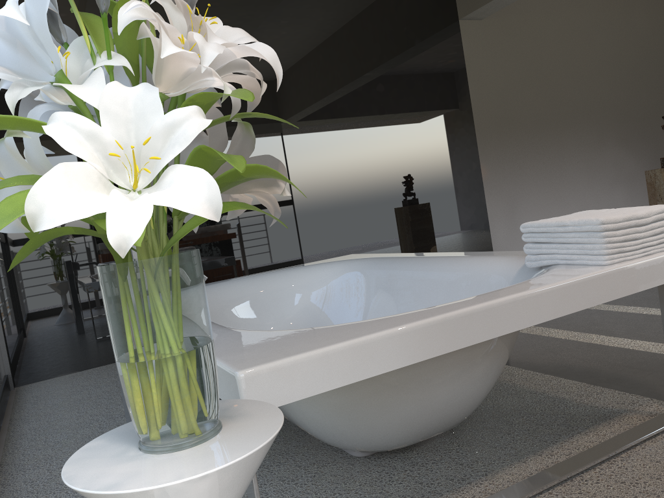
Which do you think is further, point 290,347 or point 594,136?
point 594,136

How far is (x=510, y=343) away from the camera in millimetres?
1669

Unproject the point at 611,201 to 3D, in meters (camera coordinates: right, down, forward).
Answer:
(2.97, -0.44, 6.12)

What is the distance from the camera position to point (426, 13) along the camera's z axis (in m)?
5.10

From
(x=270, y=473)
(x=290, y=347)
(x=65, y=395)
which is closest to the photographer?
(x=290, y=347)

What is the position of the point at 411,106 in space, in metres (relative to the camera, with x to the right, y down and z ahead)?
(0.69, -1.19, 5.00)

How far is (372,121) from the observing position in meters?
4.82

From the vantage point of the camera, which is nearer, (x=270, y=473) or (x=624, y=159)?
(x=270, y=473)

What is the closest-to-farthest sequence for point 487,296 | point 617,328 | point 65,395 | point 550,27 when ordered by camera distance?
point 487,296
point 617,328
point 65,395
point 550,27

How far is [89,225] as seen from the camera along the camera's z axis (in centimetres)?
382

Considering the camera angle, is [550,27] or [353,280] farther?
[550,27]

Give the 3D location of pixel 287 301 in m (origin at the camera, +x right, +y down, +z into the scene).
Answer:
(-0.23, 0.30, 2.94)

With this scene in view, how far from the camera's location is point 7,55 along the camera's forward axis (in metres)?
0.63

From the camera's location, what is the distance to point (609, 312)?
3.06 m

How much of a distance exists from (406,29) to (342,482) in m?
4.26

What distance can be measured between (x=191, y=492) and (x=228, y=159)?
0.41 m

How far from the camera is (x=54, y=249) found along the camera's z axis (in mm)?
3723

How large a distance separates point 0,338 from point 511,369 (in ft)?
9.83

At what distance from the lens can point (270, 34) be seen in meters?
4.43

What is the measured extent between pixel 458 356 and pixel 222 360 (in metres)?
0.67

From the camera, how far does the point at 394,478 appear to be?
1.61 m

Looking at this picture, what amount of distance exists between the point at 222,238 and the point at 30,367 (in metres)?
1.50

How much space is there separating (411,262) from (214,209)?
1971 millimetres
